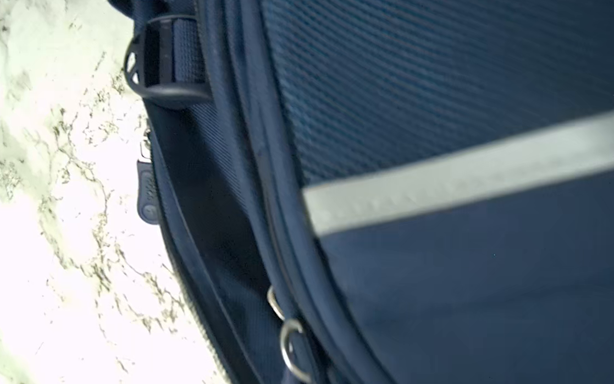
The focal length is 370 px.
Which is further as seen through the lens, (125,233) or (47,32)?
(47,32)

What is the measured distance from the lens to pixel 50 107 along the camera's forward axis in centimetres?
19.9

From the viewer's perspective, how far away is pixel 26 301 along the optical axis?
0.604 feet

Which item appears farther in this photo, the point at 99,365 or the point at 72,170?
the point at 72,170

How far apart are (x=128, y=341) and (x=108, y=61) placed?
130 mm

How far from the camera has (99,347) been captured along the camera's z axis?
0.170 metres

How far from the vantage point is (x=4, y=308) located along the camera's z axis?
18.7 cm

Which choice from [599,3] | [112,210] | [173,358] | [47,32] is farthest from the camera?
[47,32]

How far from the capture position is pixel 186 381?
0.513 feet

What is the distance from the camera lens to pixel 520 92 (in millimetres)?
66

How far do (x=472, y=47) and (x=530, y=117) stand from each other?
15mm

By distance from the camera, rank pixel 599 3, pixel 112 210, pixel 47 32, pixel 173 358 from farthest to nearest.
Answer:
pixel 47 32 → pixel 112 210 → pixel 173 358 → pixel 599 3

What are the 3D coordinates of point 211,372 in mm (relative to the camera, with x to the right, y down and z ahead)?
(-41, 74, 153)

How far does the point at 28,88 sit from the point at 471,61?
0.227 m

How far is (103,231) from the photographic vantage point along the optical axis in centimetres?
17.9

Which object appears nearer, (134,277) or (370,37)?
(370,37)

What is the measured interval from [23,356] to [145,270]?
83mm

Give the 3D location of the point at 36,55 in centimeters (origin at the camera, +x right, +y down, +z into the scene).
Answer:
(-14.5, -6.7, 20.6)

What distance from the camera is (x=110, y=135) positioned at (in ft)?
0.612

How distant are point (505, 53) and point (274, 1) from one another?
4.5 cm

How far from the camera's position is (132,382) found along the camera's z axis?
16.3 cm

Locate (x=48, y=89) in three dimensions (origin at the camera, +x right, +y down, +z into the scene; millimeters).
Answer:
(-137, -49, 201)

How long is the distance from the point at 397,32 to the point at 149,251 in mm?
144
